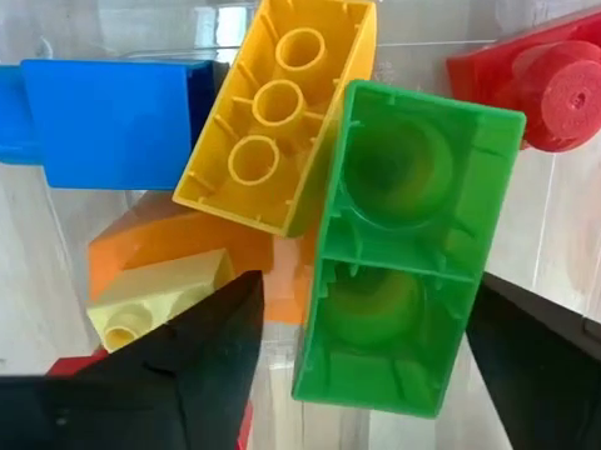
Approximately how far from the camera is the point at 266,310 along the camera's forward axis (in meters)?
0.119

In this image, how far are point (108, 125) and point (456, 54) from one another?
0.104 metres

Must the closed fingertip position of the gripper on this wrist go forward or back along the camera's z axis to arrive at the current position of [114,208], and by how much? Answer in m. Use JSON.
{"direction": "forward", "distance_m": 0.040}

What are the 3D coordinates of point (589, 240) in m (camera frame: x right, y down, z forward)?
(0.113, 0.006, 0.150)

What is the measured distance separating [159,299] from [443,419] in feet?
0.501

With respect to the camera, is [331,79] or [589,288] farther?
[589,288]

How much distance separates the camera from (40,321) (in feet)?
0.552

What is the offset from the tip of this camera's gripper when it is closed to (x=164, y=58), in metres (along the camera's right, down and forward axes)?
(-0.061, -0.070, 0.021)

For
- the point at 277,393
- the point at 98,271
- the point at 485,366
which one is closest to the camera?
the point at 485,366

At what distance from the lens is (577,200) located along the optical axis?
0.472ft

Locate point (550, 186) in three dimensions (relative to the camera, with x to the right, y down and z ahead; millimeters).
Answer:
(91, -14, 142)

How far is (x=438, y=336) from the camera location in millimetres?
90

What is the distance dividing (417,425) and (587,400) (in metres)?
0.147

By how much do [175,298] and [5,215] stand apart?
0.310 ft

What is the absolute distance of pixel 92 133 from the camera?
0.342 feet

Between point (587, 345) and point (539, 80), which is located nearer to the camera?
point (587, 345)

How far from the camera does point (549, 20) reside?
0.398 feet

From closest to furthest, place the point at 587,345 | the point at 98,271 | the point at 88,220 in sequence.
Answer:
the point at 587,345
the point at 98,271
the point at 88,220

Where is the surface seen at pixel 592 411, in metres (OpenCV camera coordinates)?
(0.044, 0.028, 0.057)

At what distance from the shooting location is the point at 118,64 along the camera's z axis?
97 millimetres

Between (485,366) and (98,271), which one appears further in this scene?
(98,271)

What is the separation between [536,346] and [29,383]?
74mm

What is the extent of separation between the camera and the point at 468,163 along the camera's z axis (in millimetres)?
79

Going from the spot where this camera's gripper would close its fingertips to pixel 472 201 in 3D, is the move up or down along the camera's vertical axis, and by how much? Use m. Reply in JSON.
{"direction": "up", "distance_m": 0.023}

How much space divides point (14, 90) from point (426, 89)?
0.114 meters

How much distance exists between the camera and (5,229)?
15.3cm

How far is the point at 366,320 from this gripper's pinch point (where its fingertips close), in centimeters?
1.1
